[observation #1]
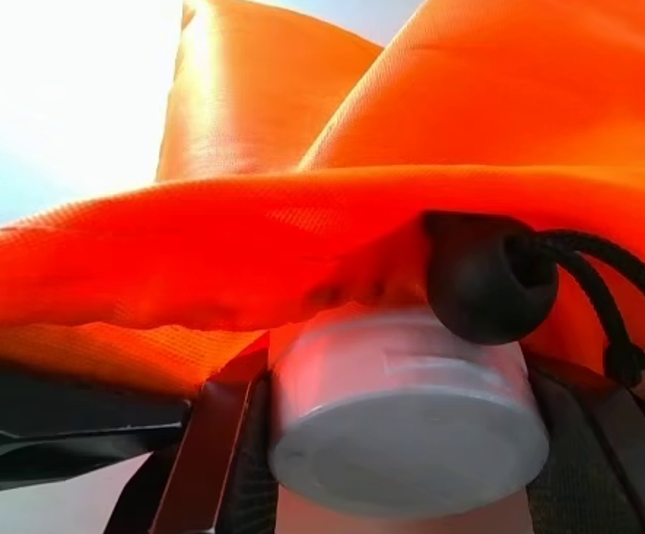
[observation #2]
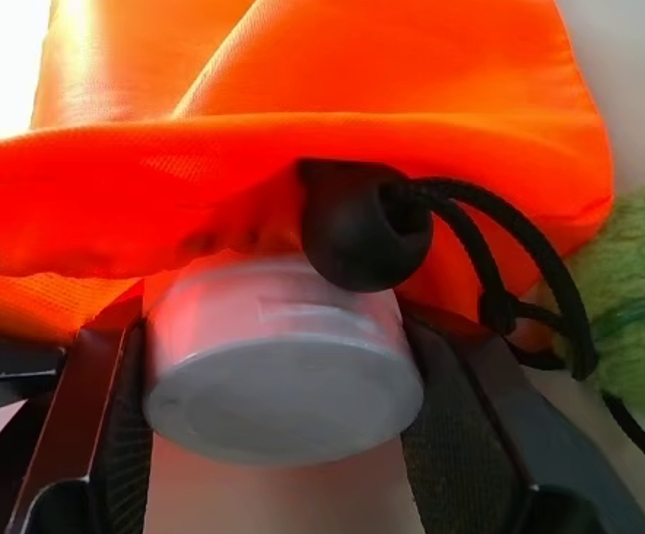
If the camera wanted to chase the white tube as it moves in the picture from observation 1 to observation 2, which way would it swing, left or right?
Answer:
Left
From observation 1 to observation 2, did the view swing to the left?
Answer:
No
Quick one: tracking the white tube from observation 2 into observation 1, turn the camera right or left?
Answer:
Right
